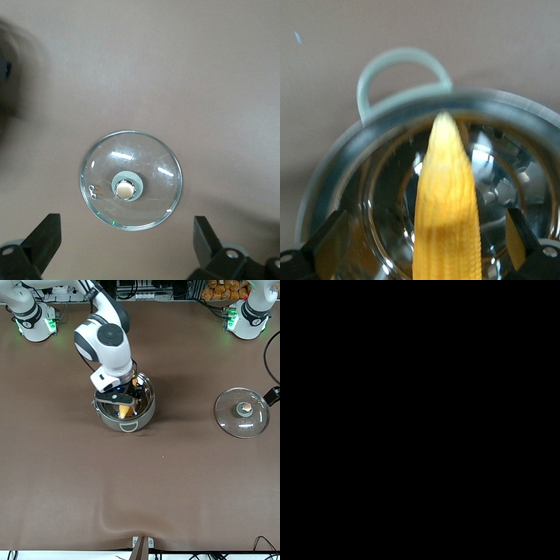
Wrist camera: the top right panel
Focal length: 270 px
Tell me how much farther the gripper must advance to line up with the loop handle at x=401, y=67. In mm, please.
164 millimetres.
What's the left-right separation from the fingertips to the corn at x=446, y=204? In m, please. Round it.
0.01 metres right.
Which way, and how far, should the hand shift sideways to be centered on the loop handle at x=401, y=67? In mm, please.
40 millimetres left.
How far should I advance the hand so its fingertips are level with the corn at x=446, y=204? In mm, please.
13 millimetres.
